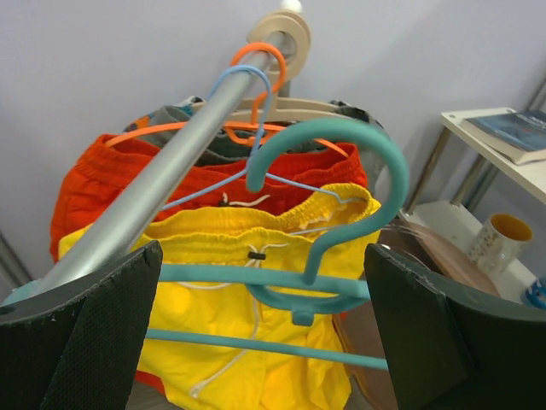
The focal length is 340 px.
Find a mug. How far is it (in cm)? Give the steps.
Pixel: (505, 235)
Endpoints: (477, 264), (521, 220)
Apparent size = sqrt((521 - 477)**2 + (264 - 220)**2) = 62 px
Actual size ~ 13.1 cm
Depth = focal length * actual size / apparent size = 340 * 13.1 / 62 = 71.8 cm
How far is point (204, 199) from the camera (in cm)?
42.0
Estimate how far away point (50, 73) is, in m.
0.47
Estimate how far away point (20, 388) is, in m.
0.07
